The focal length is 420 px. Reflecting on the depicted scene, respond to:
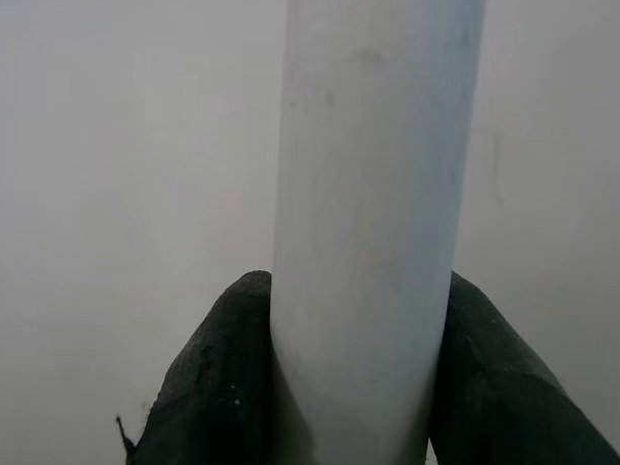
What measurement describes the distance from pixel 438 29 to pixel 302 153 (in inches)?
1.00

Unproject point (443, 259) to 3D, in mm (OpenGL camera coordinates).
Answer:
(21, -4, -65)

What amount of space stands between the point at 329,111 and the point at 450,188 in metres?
0.022

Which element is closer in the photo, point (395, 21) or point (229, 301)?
point (395, 21)

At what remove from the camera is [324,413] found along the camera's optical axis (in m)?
0.065

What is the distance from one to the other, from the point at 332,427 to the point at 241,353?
19 mm

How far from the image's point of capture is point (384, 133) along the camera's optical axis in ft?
0.190

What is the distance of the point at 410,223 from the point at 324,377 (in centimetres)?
2.7

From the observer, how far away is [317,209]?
62mm

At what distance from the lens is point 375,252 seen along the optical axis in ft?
0.197

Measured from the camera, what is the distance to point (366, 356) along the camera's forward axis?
0.205 ft

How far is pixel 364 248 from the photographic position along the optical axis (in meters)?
0.060

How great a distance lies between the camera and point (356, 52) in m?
0.057

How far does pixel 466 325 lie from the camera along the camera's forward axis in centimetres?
6.7

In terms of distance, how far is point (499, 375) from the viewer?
0.059m

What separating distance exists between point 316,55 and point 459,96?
22 mm

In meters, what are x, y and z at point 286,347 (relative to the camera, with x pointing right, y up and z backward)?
(-0.004, -0.019, -0.067)

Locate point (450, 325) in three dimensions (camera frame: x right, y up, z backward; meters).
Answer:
(0.024, -0.016, -0.071)

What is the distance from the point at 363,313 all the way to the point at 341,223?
14 mm
